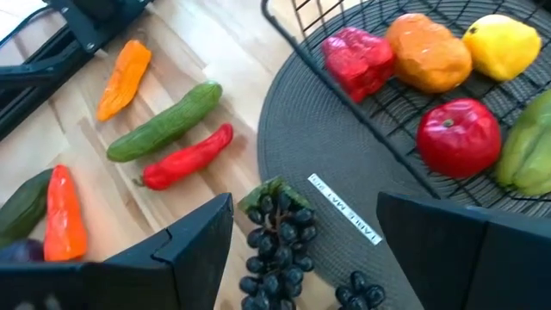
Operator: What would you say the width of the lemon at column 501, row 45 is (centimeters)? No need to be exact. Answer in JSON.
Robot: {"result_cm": 7}
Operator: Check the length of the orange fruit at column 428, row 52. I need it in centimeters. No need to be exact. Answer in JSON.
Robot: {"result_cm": 9}
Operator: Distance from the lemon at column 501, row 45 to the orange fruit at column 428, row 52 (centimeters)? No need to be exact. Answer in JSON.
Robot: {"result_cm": 6}
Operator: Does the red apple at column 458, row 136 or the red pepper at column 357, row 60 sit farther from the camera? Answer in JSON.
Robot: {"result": "red pepper"}
